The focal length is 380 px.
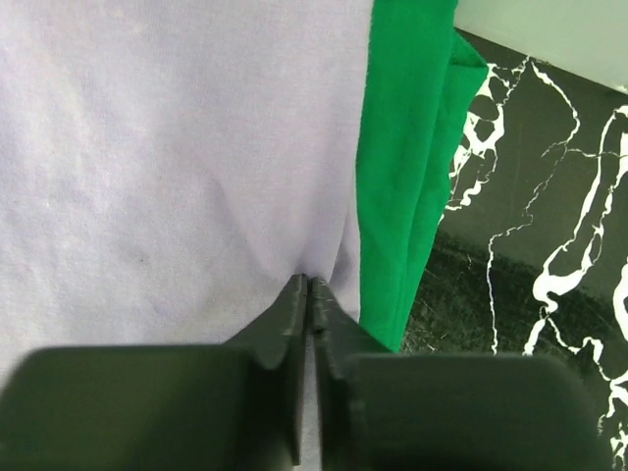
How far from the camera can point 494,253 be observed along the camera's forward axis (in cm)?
18.3

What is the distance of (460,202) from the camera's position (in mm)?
182

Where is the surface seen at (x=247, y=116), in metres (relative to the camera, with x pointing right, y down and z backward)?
(-0.026, -0.047, -0.147)

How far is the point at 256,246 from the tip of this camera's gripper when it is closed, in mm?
27

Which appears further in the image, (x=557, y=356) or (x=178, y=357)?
(x=557, y=356)

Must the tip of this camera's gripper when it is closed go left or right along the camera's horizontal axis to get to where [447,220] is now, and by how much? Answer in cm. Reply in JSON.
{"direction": "right", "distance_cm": 6.5}

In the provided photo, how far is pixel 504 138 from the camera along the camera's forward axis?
18.2cm

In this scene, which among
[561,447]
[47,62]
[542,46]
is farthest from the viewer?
[542,46]

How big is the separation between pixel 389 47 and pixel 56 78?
128 mm

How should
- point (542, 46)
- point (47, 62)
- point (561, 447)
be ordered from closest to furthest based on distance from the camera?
point (561, 447)
point (47, 62)
point (542, 46)

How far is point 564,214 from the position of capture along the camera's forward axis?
0.601 feet

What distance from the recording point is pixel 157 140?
145 mm

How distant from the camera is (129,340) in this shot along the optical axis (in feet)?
0.49

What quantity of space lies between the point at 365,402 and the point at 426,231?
0.15 m

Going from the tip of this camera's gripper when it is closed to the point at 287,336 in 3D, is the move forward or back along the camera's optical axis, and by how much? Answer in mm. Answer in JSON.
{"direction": "back", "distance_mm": 62}

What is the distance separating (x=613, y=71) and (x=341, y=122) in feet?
0.43

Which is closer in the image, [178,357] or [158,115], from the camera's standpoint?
[178,357]

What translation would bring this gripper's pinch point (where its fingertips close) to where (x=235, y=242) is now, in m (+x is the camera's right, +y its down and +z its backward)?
(-0.029, -0.018, -0.002)

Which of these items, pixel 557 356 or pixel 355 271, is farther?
pixel 557 356

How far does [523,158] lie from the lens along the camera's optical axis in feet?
0.60

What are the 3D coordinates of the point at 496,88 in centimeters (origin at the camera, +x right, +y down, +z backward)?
(8.6, -7.2, -18.1)

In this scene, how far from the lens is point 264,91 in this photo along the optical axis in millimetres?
146

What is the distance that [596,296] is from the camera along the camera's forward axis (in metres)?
0.18

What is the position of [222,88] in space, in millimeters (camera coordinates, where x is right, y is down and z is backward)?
(-36, -57, -145)

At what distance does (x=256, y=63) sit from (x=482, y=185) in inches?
4.58

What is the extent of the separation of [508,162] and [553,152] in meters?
0.02
